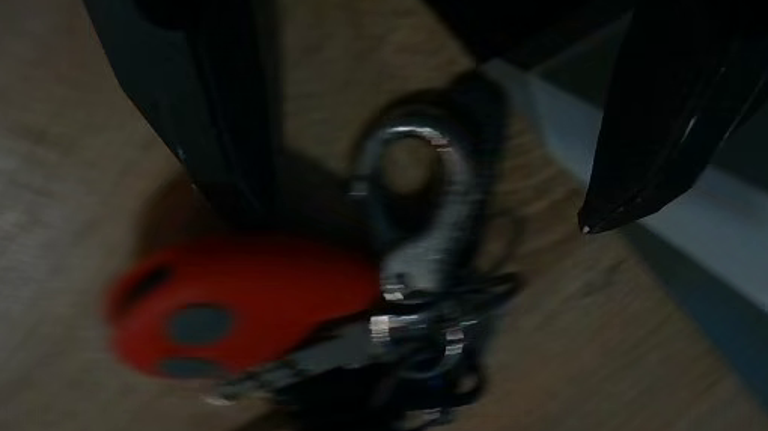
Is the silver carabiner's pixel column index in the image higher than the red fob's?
yes
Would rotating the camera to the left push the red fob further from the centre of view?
no
